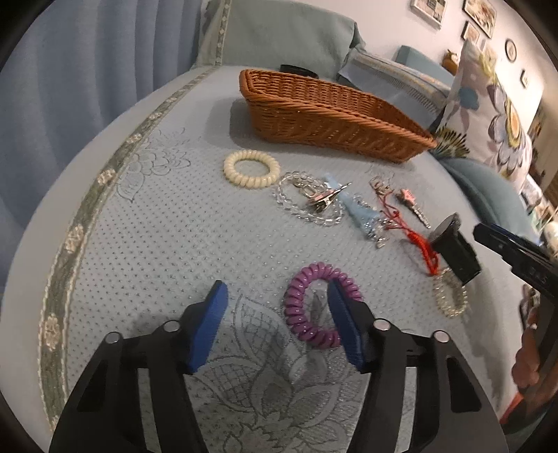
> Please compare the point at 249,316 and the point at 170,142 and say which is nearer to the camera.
The point at 249,316, it seems.
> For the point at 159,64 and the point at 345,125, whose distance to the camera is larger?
The point at 159,64, by depth.
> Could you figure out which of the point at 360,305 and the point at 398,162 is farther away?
I'd go with the point at 398,162.
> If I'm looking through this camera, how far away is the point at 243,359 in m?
I'd say 0.101 meters.
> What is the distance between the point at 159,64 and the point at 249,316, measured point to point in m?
Roughly 0.857 meters in a straight line.
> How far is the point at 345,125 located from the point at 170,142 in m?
~0.207 meters
